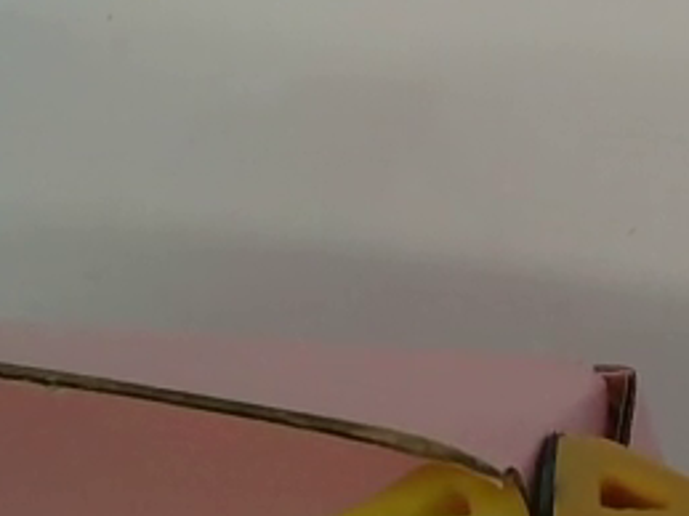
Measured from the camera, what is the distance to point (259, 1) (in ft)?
1.082

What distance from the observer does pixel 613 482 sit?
0.278 ft

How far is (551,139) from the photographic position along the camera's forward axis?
0.848ft

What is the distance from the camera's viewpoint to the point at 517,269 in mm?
241

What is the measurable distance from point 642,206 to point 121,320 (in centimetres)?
13.1

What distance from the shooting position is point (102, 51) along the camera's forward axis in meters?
0.340

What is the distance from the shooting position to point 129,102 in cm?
32.1

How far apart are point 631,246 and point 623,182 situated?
0.73 inches

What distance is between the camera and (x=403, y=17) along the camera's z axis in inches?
11.93

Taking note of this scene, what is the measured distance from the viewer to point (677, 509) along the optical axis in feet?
0.258

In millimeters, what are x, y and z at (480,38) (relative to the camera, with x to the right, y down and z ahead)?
(38, -62, 288)

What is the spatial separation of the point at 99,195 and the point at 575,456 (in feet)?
0.764

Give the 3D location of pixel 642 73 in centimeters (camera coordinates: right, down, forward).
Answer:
(7.7, -4.8, 26.0)

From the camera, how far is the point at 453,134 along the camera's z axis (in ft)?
0.889

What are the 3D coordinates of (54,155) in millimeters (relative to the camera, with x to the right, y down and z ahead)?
(-82, -31, 319)

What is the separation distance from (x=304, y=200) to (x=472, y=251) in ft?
0.165
